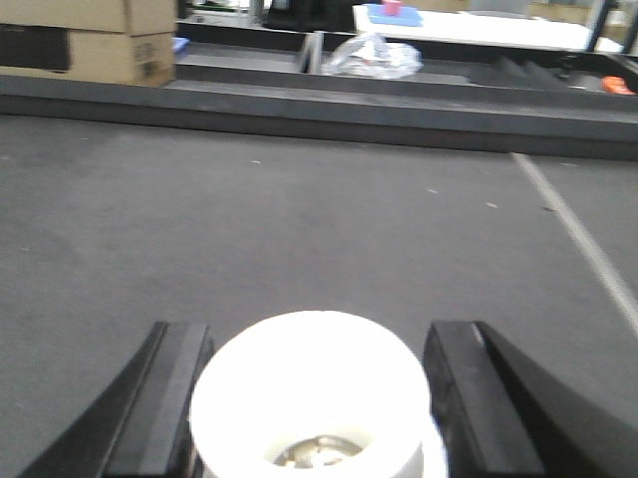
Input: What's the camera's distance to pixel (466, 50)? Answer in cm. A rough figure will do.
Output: About 189cm
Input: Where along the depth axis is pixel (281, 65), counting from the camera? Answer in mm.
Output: About 1733mm
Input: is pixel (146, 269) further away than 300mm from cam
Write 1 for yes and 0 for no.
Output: 1
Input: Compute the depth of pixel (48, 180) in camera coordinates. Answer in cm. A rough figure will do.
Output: About 77cm
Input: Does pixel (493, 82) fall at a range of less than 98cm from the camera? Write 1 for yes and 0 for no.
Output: 0
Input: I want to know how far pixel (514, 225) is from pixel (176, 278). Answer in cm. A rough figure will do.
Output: About 50cm
